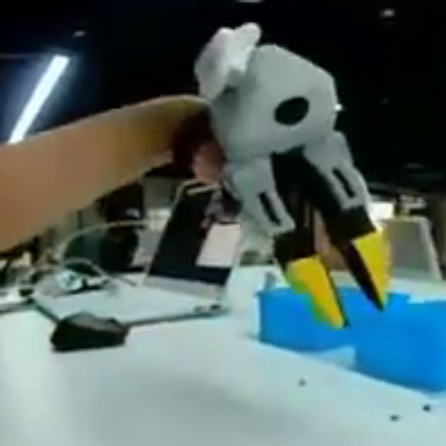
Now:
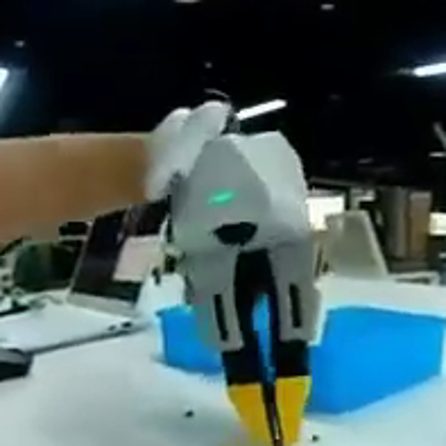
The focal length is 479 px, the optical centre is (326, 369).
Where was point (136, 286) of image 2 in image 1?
[224, 271]
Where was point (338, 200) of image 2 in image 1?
[388, 206]
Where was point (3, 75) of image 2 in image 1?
[62, 64]
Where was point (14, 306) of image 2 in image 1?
[85, 285]
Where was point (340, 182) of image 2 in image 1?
[390, 187]
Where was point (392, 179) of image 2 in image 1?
[442, 188]
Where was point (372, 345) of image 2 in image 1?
out of view
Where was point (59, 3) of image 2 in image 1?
out of view
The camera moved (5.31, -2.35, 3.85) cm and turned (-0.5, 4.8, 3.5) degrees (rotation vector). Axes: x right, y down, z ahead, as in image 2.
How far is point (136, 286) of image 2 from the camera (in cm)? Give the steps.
In image 1: (224, 271)
Lens distortion: too large to triangulate
Depth by eye ≈ 68.5 cm
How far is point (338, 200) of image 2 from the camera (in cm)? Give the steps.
In image 1: (388, 206)
Lens distortion: too large to triangulate
Depth by eye ≈ 472.9 cm
